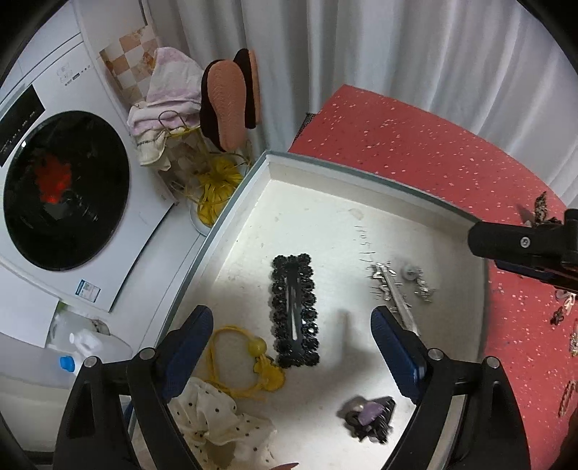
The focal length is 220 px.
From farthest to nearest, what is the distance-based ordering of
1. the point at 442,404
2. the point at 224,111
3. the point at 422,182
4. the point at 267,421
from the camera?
the point at 224,111
the point at 422,182
the point at 267,421
the point at 442,404

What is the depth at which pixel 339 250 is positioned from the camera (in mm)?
172

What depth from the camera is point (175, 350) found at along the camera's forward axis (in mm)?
70

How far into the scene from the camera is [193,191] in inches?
35.80

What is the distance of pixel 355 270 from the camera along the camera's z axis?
6.41 inches

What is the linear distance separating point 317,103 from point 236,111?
0.270 metres

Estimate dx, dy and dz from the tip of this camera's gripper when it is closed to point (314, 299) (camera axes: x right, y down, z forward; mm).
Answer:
(16, 1, 20)

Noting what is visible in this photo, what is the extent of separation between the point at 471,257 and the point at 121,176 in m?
0.885

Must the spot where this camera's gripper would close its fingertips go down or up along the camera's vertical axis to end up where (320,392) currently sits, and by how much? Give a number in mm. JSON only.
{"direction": "down", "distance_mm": 61}

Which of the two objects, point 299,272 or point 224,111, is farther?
point 224,111

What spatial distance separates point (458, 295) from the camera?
14.6 cm

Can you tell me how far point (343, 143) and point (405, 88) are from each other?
43.3cm

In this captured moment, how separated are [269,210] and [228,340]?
0.112 metres

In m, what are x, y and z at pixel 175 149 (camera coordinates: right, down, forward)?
(-0.467, -0.394, 0.752)

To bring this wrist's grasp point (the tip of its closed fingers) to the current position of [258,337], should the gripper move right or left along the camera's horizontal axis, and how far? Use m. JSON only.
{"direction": "left", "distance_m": 0.022}

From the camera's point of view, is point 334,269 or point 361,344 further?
point 334,269

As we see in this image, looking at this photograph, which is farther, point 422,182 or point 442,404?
point 422,182

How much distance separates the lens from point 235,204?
6.49 inches

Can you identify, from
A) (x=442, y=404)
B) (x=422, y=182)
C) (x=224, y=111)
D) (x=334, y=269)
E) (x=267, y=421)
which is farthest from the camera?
(x=224, y=111)

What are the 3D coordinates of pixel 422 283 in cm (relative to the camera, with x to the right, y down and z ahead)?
(10.4, 2.9, 15.4)

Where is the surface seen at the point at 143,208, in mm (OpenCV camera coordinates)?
(-580, -154, 730)

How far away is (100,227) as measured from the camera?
55.2 centimetres

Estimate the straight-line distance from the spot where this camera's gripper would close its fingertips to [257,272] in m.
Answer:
0.048

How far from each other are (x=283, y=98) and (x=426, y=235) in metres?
0.649

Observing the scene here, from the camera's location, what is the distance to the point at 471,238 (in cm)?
9.2

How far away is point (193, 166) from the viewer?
33.96 inches

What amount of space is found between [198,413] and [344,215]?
182mm
